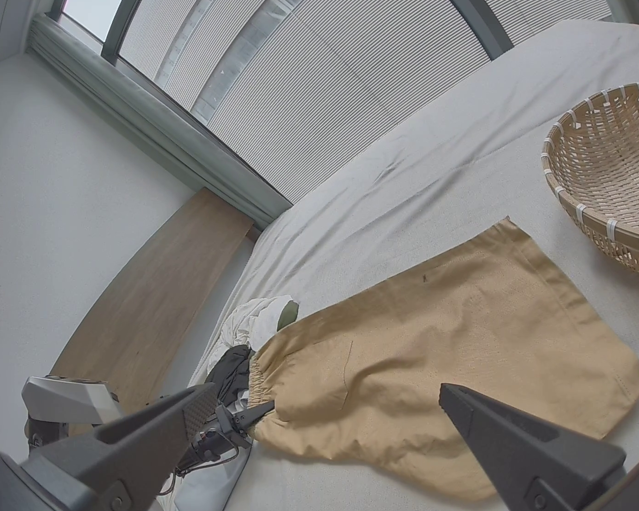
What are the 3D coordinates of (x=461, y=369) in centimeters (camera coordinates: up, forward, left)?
(-11.6, 20.6, -14.5)

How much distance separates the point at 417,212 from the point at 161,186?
1.423 metres

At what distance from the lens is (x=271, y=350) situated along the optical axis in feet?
1.340

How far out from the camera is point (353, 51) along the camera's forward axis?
89.9 cm

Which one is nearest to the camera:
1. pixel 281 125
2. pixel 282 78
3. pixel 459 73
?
pixel 459 73

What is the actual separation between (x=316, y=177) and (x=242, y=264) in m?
0.667

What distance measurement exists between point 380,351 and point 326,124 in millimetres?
1186

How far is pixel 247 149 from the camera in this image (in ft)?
4.331

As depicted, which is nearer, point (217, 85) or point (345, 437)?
point (345, 437)

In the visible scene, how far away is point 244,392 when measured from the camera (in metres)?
0.431

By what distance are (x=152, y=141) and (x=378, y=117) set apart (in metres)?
1.271

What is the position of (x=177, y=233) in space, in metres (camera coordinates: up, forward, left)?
(0.120, 1.125, 0.731)

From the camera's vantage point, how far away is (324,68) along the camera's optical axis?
976mm

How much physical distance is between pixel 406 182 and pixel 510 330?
0.428 metres

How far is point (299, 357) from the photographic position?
0.373 meters

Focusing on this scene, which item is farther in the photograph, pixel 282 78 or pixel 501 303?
pixel 282 78

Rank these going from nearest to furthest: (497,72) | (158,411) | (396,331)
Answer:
(158,411) < (396,331) < (497,72)

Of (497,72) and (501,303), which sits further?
(497,72)

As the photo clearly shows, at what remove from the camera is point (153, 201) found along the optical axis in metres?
1.167

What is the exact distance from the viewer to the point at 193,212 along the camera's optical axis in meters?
1.243

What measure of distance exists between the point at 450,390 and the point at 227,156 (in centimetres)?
142.6

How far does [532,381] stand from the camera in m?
0.144

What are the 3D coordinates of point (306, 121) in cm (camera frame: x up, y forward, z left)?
(70.0, 116.1, 7.2)
